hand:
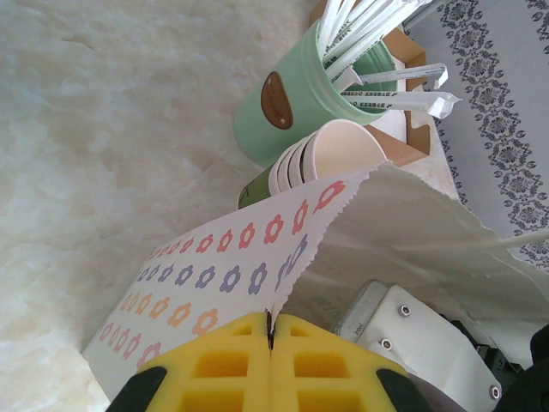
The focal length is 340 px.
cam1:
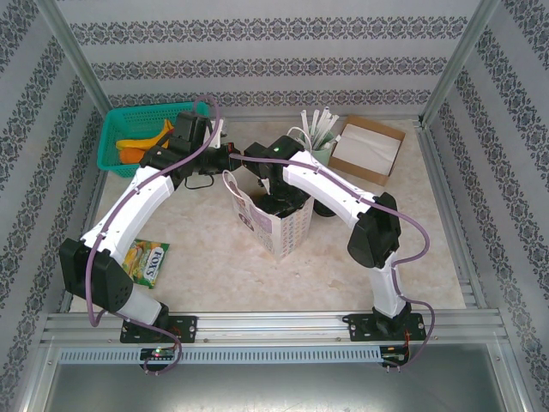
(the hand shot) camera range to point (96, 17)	34.5 centimetres
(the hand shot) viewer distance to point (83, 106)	32.0 centimetres
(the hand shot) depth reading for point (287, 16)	49.8 centimetres
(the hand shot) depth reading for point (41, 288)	27.3 centimetres
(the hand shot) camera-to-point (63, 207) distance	29.4 centimetres
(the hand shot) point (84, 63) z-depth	32.9 centimetres
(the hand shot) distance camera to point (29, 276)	27.1 centimetres
